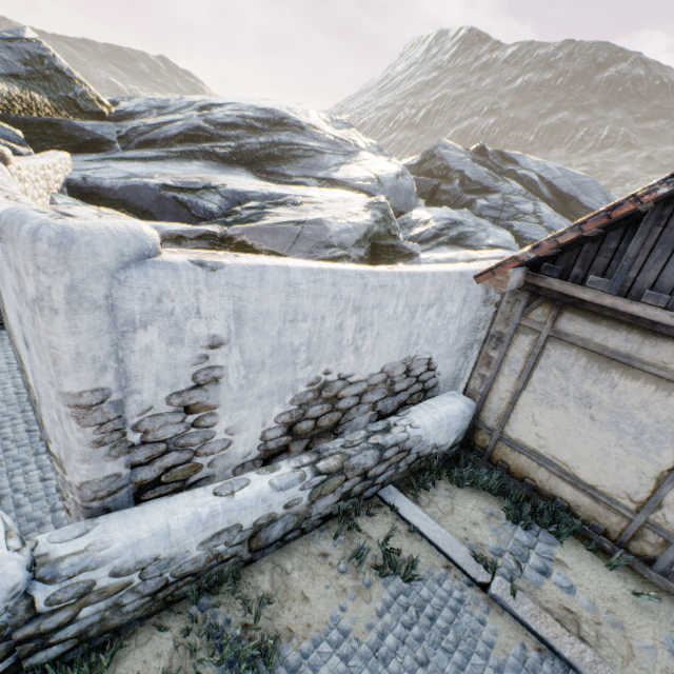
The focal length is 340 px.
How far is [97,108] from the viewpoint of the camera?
14531 mm

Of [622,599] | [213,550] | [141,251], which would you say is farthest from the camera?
[622,599]

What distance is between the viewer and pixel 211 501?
3.03 metres

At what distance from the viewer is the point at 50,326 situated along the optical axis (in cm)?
203

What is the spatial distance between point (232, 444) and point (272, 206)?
744cm

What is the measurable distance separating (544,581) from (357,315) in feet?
12.4

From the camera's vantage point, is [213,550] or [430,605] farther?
[430,605]

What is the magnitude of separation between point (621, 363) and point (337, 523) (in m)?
3.87

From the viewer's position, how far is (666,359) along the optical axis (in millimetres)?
3688

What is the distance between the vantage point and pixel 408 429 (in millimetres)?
4480

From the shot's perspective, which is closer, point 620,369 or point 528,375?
point 620,369

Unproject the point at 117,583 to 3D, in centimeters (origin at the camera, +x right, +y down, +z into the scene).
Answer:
(-169, 190, 260)

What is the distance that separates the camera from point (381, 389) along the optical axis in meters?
4.43

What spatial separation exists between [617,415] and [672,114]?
104725 millimetres

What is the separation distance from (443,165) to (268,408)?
71.8 feet

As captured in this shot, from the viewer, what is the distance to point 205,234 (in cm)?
675

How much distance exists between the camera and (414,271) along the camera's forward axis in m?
3.90

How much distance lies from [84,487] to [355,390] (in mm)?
2688

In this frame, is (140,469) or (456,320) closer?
(140,469)

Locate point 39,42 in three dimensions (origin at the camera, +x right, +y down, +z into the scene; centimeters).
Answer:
(-1084, -1072, 1227)

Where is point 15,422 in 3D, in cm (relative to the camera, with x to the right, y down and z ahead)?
(-440, 117, 461)

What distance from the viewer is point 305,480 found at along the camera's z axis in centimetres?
353

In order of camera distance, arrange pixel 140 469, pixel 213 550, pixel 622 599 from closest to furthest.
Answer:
pixel 140 469
pixel 213 550
pixel 622 599
